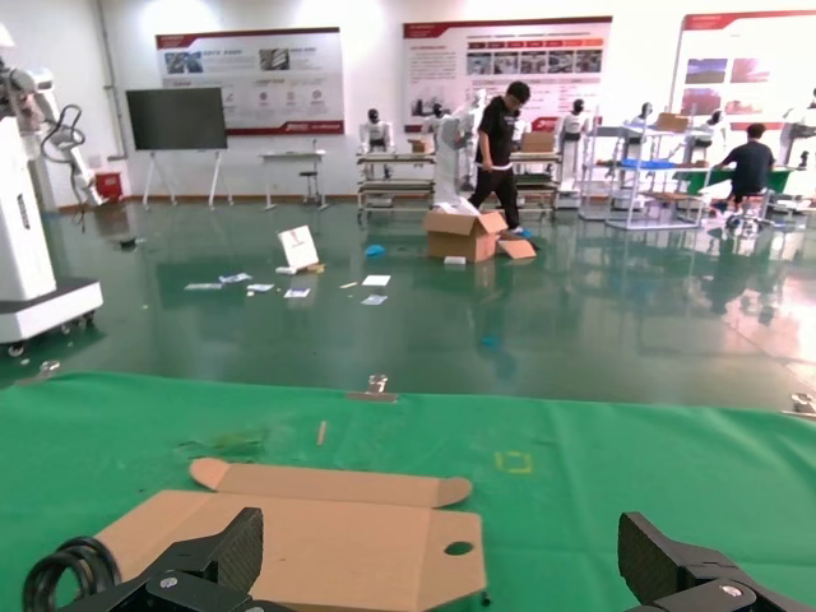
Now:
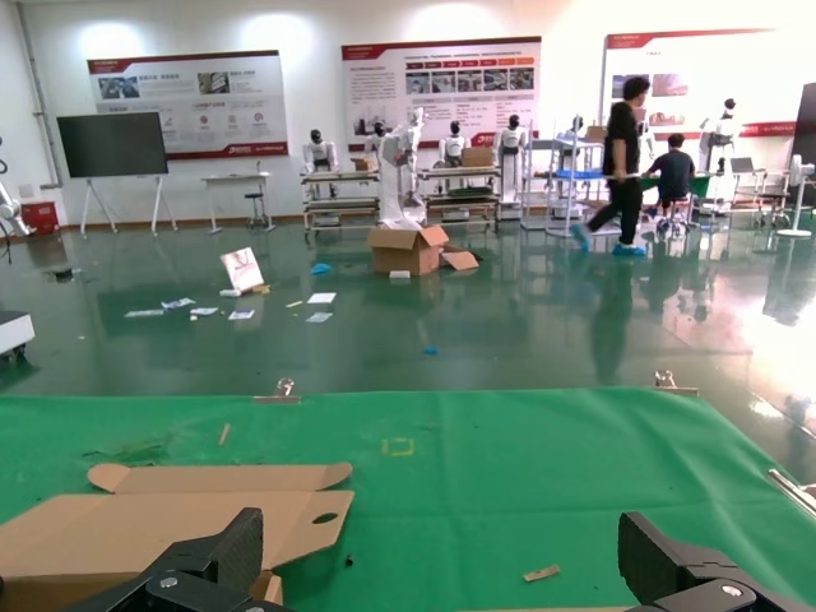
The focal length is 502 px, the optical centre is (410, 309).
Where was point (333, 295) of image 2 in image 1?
[388, 278]
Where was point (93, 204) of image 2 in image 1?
[155, 176]
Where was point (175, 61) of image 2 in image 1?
[238, 37]
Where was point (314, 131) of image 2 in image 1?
[371, 111]
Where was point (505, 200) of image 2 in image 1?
[563, 188]
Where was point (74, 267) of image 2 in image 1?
[137, 237]
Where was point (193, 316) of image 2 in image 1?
[250, 292]
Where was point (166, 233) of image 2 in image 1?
[222, 208]
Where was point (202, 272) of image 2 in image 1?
[255, 247]
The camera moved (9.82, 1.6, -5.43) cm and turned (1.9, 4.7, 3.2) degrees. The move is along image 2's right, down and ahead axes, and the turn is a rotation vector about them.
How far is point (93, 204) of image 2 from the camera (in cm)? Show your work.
Same point in image 1: (155, 176)
Lens distortion: small
Corrected for the turn = (155, 176) rotated by (-1.9, -4.7, -3.2) degrees = (96, 204)
Shift in x = 96 - 93 = 3 px, too small to triangulate
Estimated depth ≈ 719.6 cm
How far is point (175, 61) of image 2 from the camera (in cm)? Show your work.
Same point in image 1: (238, 37)
Lens distortion: small
Corrected for the turn = (238, 37) rotated by (-1.9, -4.7, -3.2) degrees = (179, 61)
Shift in x = 179 - 175 = 4 px, too small to triangulate
Estimated depth ≈ 667.7 cm
